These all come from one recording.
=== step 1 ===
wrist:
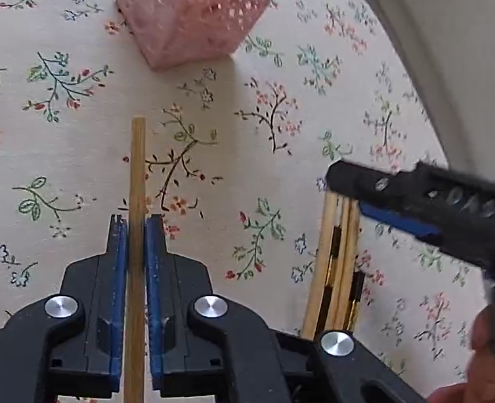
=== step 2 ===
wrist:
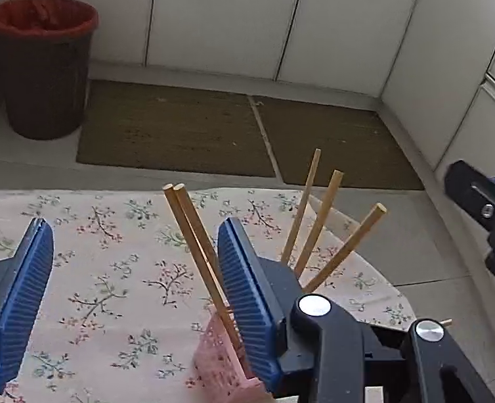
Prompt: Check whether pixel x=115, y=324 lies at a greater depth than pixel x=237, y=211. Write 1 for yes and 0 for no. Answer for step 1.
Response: 0

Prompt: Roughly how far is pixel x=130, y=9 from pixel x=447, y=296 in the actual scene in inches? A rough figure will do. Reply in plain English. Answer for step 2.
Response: The distance separating pixel x=130, y=9 and pixel x=447, y=296 is roughly 44 inches.

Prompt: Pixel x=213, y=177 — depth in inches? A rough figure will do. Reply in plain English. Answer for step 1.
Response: The camera depth at pixel x=213, y=177 is 9 inches.

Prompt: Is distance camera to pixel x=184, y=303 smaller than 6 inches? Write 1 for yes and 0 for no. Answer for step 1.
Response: 1

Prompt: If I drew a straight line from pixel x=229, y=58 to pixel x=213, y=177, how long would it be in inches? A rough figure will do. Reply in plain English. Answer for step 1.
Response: Pixel x=213, y=177 lies at a distance from pixel x=229, y=58 of about 4 inches.

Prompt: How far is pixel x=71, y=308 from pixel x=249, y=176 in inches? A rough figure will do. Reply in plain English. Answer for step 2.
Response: In the real scene, pixel x=71, y=308 and pixel x=249, y=176 are separated by 27 inches, point to point.

